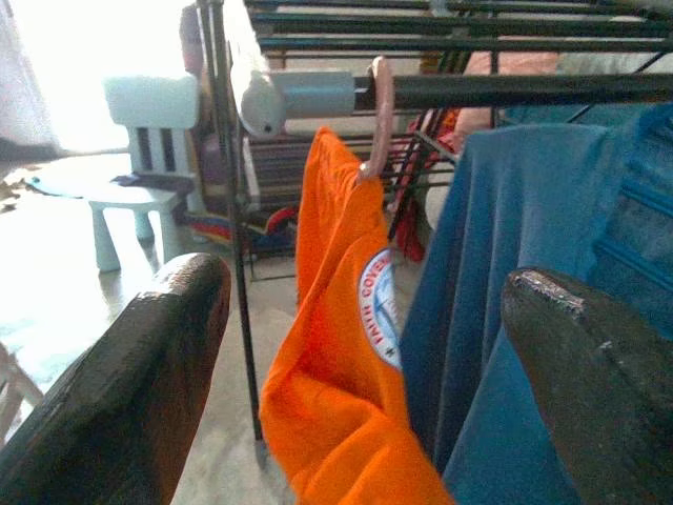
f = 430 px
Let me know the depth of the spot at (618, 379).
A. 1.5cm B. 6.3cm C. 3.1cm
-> B
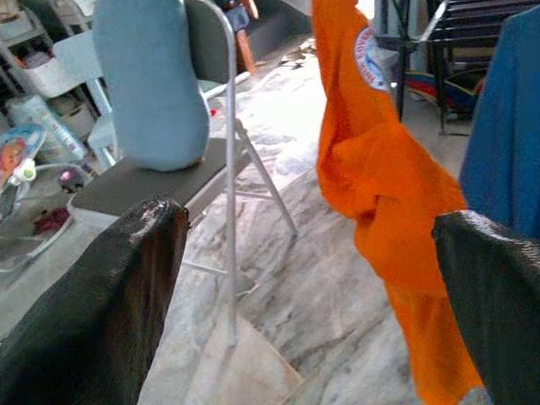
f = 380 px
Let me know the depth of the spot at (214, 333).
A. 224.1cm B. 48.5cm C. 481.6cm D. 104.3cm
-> D
